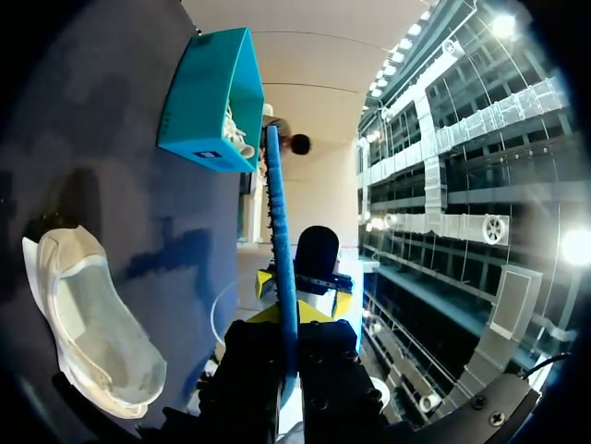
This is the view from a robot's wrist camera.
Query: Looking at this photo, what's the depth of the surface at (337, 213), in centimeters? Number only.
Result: 241.0
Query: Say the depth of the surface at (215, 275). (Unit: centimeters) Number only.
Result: 67.2
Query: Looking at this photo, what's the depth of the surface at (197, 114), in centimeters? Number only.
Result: 27.1
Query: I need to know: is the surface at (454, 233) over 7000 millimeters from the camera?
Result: nope
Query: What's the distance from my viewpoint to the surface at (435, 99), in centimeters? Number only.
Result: 348.0
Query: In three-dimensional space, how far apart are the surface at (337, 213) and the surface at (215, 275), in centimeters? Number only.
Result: 196.2
